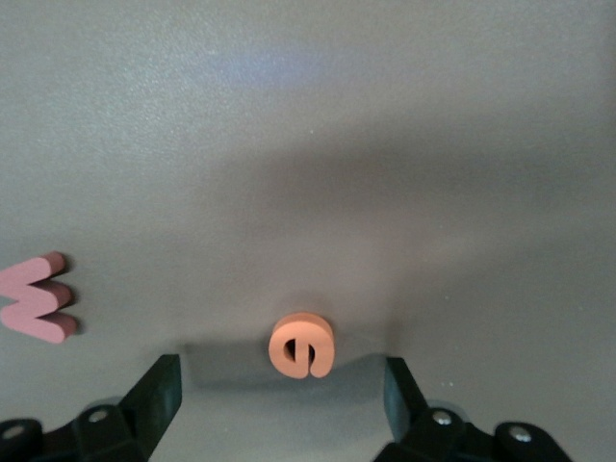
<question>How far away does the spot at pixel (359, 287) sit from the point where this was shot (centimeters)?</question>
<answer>Roughly 14.3 centimeters.</answer>
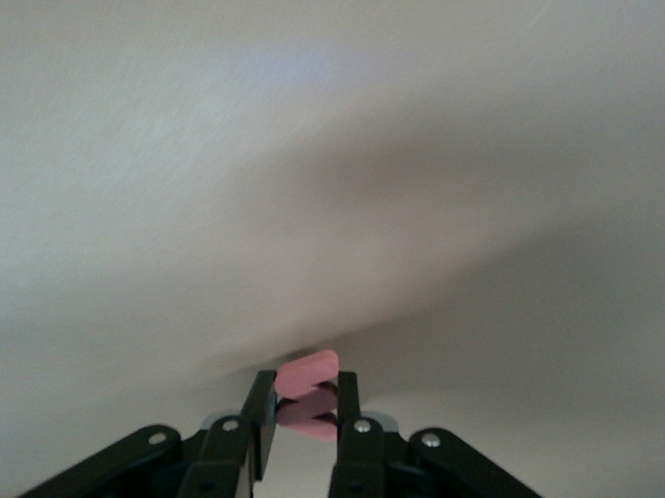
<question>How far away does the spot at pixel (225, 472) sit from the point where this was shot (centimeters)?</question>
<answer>Roughly 9.2 centimeters.</answer>
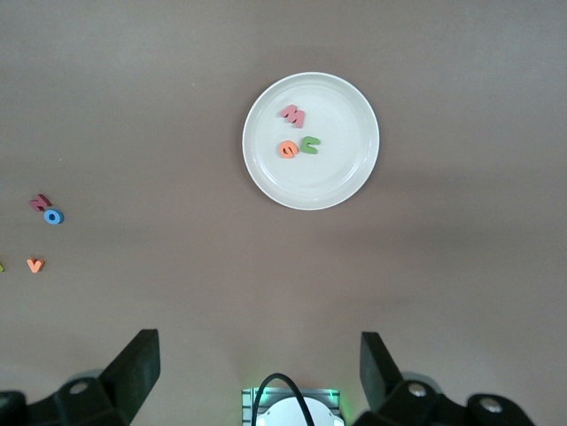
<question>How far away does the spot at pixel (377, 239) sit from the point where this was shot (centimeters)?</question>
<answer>Roughly 57.1 centimeters.</answer>
